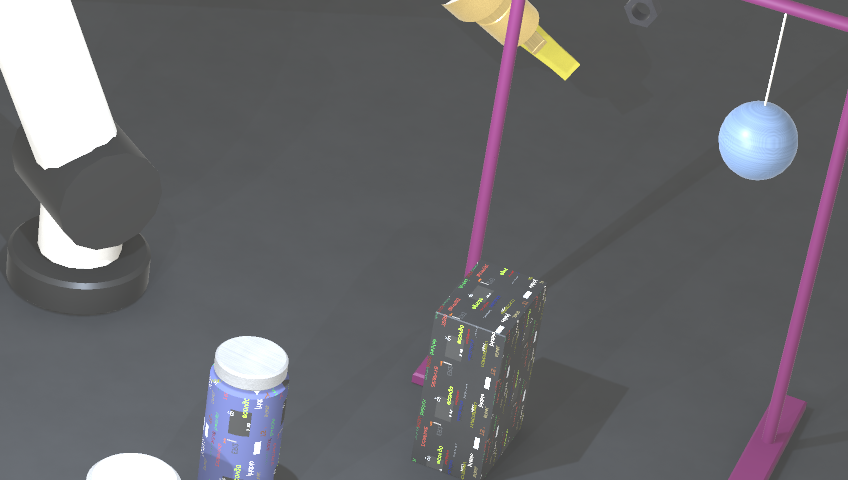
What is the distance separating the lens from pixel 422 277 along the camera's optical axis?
2.69 m

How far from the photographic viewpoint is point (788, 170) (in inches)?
116.47

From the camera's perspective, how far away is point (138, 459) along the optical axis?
2209 mm

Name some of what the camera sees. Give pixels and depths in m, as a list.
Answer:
- ball (758, 140): 2.350 m
- nut (640, 17): 2.364 m

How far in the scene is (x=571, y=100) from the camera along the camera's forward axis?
3.02 m

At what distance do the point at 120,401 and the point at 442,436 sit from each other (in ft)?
0.93

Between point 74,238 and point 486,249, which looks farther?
point 486,249

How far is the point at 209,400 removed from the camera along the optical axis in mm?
2285

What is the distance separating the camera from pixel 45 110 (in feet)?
8.04

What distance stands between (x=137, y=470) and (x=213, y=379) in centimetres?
11.5

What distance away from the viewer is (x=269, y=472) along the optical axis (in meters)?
2.31

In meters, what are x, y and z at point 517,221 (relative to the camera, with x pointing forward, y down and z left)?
(2.798, -0.018, -0.092)

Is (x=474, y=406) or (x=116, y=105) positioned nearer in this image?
(x=474, y=406)

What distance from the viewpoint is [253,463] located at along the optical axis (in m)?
2.30

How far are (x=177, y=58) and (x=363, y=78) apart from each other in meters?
0.20

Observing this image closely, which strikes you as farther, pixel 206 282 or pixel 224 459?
pixel 206 282

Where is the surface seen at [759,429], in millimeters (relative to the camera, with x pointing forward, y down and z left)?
(2531, 169, -300)

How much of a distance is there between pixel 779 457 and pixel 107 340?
607mm
